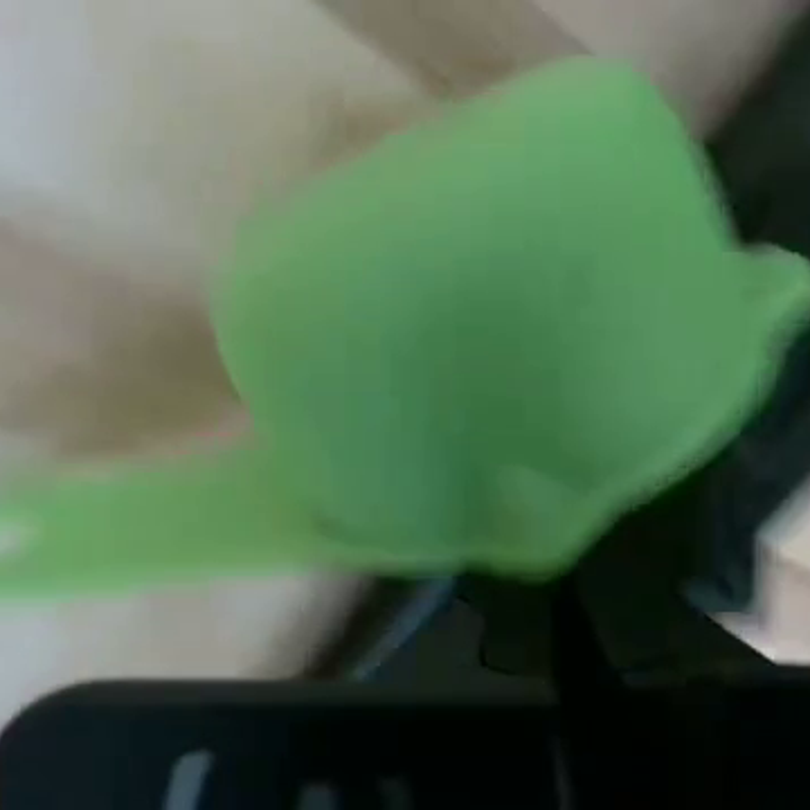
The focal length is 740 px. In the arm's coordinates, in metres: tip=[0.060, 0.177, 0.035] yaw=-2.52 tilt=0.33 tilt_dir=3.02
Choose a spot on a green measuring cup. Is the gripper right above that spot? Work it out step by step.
Green measuring cup: pixel (475, 406)
Where the gripper would land: (457, 376)
Offset right in the picture ≈ -0.009 m (measured in the arm's xy plane; from this camera angle, the point appears right of the landing spot)
Offset up in the picture ≈ 0.024 m (measured in the arm's xy plane; from this camera angle, the point appears below the landing spot)
Picture right, in the arm's axes = (cos(yaw), sin(yaw)) = (cos(-2.52), sin(-2.52)) = (-0.813, -0.582)
Picture up, in the arm's axes = (-sin(yaw), cos(yaw)) = (0.582, -0.813)
Move = offset right * picture right + offset up * picture up = -0.009 * (-0.813, -0.582) + 0.024 * (0.582, -0.813) = (0.021, -0.014) m
New position = tip + move = (0.060, 0.177) + (0.021, -0.014) = (0.081, 0.163) m
Length of the move = sqrt(0.021^2 + (-0.014)^2) = 0.025 m
Lined up (within 0.02 m)? 0.025 >= 0.02, so no
